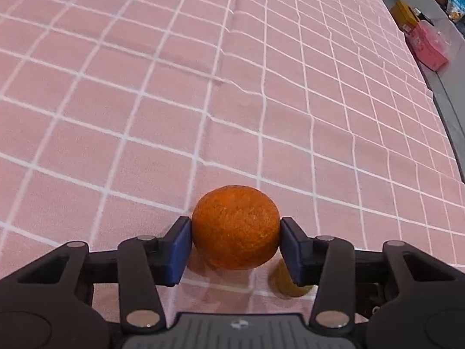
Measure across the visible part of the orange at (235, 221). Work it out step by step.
Real size ≈ 4.0 cm
Opposite edges: (235, 185), (235, 270)
Size in the image = 270 - 185 = 85 px
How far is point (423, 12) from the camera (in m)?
2.010
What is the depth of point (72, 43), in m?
0.215
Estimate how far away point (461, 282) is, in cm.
6.3
